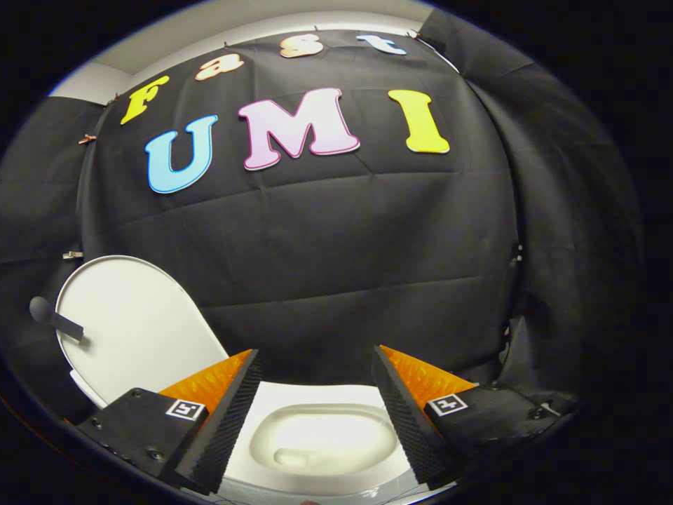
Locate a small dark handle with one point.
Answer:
(57,318)

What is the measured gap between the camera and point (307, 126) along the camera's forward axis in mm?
632

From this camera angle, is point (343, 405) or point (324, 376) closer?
point (343, 405)

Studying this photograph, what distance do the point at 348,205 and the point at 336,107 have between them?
398 millimetres

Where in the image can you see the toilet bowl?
(325, 442)

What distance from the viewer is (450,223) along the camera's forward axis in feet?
2.214

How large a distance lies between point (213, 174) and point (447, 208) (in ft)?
2.532

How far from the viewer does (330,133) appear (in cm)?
63.7

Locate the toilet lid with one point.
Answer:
[141, 329]

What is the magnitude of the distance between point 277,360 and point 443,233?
73.8 cm

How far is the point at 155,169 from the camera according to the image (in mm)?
617

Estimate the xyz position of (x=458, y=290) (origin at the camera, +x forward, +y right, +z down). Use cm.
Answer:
(69.8, 41.8, 14.0)

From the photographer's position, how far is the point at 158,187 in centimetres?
62.7

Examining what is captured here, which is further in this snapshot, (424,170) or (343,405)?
(424,170)

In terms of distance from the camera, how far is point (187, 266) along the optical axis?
66.0 centimetres

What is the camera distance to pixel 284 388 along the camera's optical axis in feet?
1.371

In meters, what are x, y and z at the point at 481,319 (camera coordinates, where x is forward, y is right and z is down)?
(0.721, 0.567, 0.283)

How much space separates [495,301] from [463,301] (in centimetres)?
17.3

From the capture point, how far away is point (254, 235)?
666 millimetres
